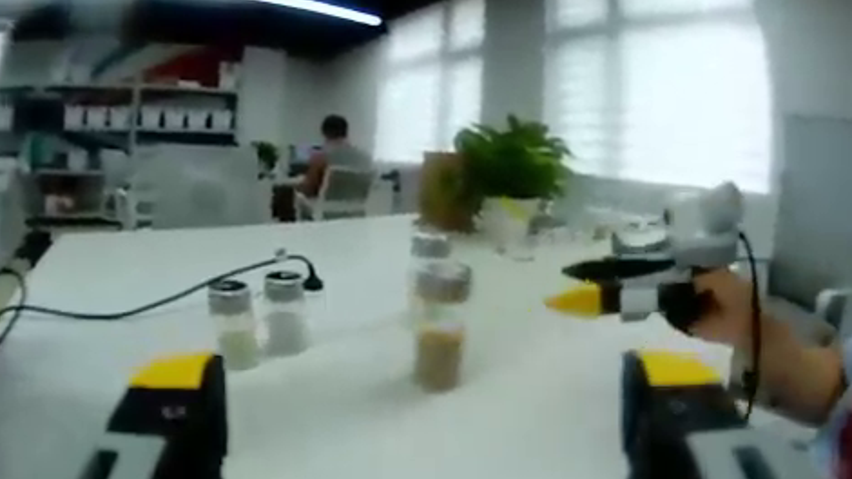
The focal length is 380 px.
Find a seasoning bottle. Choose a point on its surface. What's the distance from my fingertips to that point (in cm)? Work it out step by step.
Where the fingertips would meet: pixel (417, 336), depth ≈ 12.4 cm
Seasoning bottle: pixel (445, 282), depth ≈ 33.4 cm
Ahead = object depth - fingertip depth = 33.4 - 12.4 = 21.0 cm
Right of the fingertips ≈ 2.0 cm
Down from the fingertips ≈ 3.2 cm
Straight-line distance = √(ahead² + right² + down²) = √(21.0² + 2.0² + 3.2²) = 21.3 cm
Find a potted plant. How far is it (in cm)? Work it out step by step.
Position in the image: (513, 169)
Edge pixels: (456, 172), (565, 167)
Span in pixels = √((565 - 456)² + (172 - 167)²) = 109 px
Real span ≈ 32.8 cm
Distance from the camera = focal length × real span / span in pixels = 380 × 32.8 / 109 = 114.3 cm
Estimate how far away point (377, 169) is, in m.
4.589
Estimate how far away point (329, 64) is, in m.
5.645
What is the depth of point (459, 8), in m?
3.519
